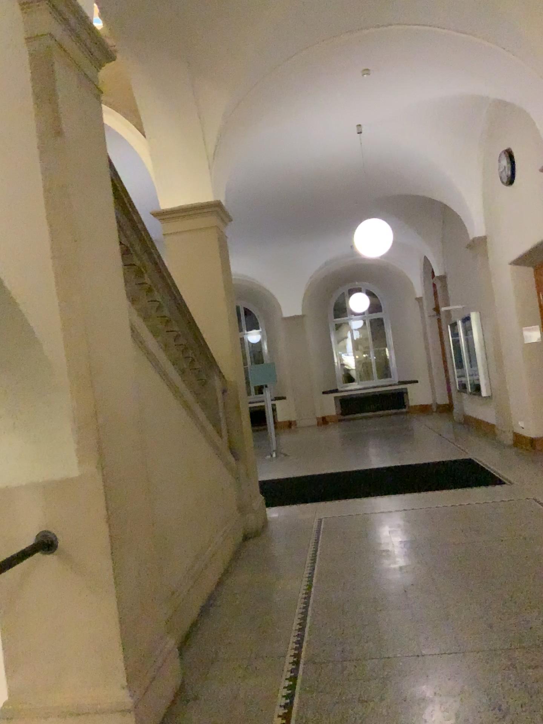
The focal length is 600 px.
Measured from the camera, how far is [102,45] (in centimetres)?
305

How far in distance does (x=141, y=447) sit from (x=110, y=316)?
0.79 meters

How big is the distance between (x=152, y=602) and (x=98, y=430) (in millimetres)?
906

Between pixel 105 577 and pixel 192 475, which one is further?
pixel 192 475

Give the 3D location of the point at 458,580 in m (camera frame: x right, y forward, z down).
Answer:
(1.22, 3.93, 1.47)

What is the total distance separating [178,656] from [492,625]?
67.0 inches

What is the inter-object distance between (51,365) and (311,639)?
2.10 metres

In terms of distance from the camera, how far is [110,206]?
306 centimetres

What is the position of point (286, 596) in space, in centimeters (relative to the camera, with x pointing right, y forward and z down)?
(10, 402, 162)

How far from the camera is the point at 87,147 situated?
2.90 m

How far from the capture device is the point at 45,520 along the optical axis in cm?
253

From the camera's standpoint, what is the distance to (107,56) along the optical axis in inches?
123

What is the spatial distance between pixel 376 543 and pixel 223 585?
1.34 metres

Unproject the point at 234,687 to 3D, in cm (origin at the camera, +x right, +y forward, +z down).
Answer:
(-17, 292, 162)

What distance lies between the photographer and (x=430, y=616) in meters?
3.43

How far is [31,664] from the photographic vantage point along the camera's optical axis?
251cm

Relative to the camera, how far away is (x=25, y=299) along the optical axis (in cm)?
231

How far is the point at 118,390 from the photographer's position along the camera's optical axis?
273 centimetres

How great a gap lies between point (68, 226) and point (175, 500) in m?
2.06
